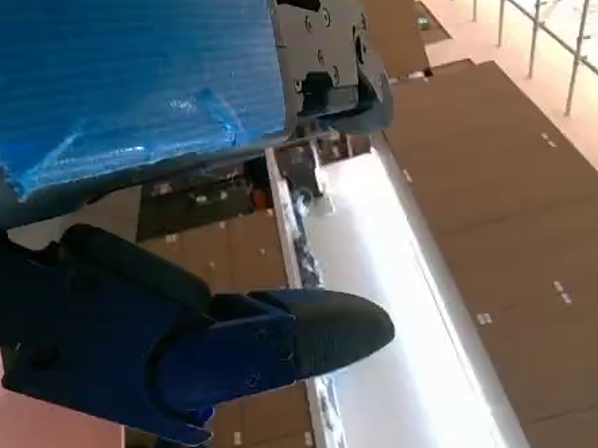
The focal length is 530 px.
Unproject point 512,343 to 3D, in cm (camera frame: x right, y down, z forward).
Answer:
(78.5, 44.1, 190.4)

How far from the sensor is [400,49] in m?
3.728

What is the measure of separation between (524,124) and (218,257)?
1734mm

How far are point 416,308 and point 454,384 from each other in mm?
429

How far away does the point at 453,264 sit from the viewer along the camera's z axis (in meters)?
2.243

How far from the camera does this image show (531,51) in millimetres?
4001

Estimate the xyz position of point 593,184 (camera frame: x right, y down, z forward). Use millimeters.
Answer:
(1323, -174, 2368)

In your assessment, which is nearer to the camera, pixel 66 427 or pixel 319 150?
pixel 66 427

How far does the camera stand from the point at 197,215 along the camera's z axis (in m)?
2.813

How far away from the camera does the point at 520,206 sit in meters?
2.382

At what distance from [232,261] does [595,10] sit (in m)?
2.896

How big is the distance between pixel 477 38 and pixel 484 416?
3.509 meters

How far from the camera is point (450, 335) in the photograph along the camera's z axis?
216.2cm

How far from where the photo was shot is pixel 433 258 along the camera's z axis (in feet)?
7.706

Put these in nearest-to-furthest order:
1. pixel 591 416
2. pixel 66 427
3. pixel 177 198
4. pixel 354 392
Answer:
pixel 66 427
pixel 591 416
pixel 354 392
pixel 177 198

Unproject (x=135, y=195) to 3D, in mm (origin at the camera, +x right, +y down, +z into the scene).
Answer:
(-913, -154, 2975)

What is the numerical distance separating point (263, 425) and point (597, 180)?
181.9 centimetres

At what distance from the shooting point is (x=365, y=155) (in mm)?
3394

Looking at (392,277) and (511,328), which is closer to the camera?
(511,328)

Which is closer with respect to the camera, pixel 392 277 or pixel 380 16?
pixel 392 277

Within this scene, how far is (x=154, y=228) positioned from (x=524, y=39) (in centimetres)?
320.5

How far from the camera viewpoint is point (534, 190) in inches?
95.78

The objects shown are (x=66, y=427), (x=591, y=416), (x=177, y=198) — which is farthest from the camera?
(x=177, y=198)
